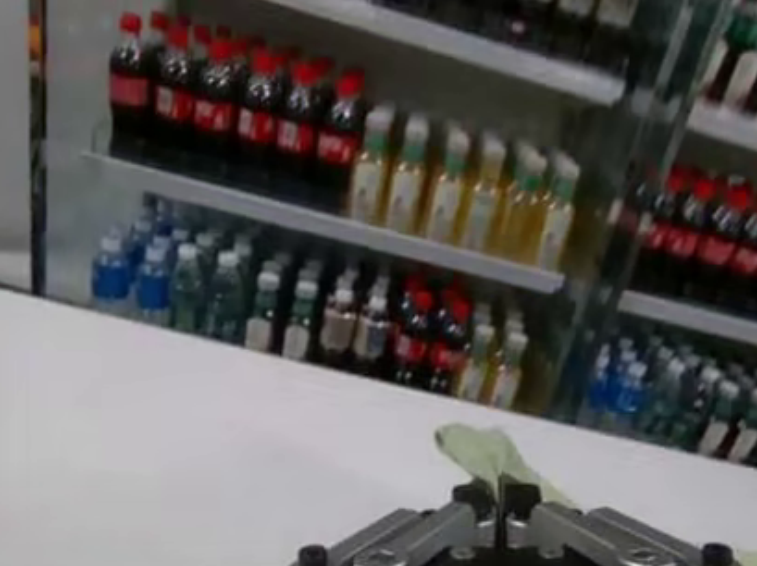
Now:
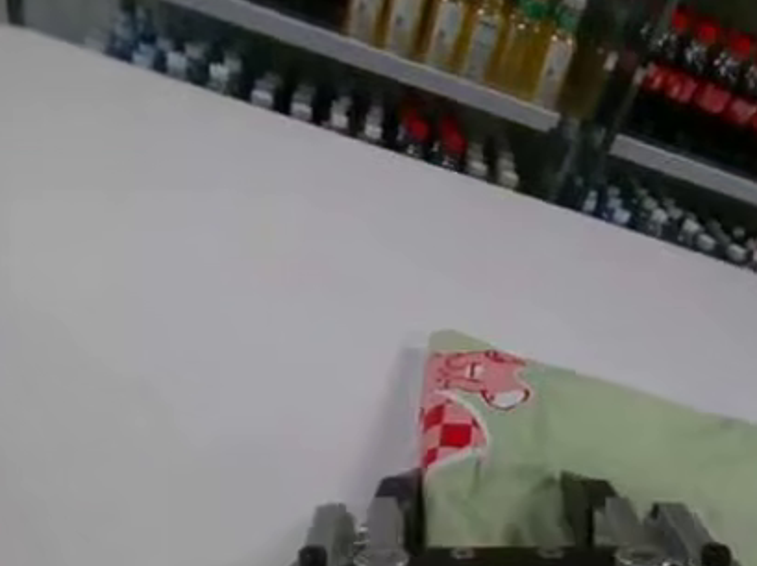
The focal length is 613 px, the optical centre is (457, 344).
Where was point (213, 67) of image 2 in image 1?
[222, 254]
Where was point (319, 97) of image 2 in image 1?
[325, 272]
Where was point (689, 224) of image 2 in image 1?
[708, 372]
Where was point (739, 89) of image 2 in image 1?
[742, 240]
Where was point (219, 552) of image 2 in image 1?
out of view
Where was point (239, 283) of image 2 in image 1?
out of view
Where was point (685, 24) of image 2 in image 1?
[681, 184]
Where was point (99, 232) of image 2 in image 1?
out of view
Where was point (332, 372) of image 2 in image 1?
out of view
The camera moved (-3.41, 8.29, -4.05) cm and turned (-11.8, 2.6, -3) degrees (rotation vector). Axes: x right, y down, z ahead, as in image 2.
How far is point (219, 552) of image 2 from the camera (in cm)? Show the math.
In image 1: out of view, so can't triangulate
Estimated depth ≈ 19.2 cm
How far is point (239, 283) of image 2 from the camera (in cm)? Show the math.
In image 1: out of view, so can't triangulate
Estimated depth ≈ 30.0 cm
